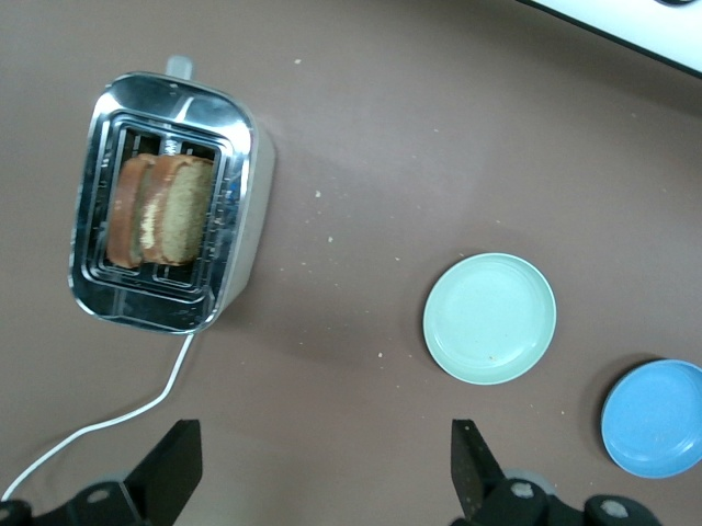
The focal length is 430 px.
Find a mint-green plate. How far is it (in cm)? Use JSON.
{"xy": [490, 307], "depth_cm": 62.9}
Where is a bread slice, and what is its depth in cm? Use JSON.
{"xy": [177, 203], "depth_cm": 38.8}
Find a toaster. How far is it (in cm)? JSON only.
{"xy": [155, 114], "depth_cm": 39.1}
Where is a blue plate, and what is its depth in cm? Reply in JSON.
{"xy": [652, 415], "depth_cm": 67.9}
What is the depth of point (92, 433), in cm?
62.5
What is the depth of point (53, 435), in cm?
62.1
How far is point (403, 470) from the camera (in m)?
0.669
